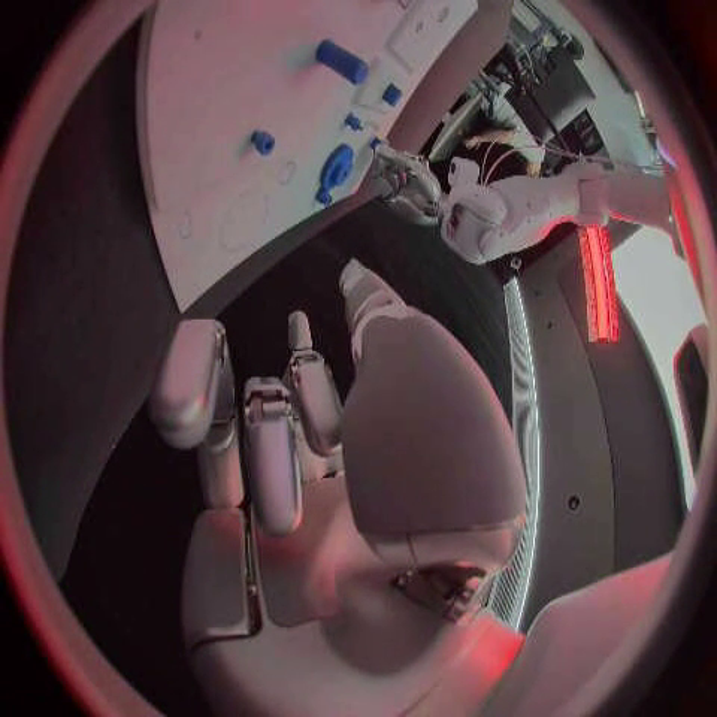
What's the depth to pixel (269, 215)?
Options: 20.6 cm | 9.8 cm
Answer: 20.6 cm
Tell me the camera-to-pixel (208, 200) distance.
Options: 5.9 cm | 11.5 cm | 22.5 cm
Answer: 11.5 cm
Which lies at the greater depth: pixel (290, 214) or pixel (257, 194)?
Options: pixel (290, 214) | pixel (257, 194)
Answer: pixel (290, 214)
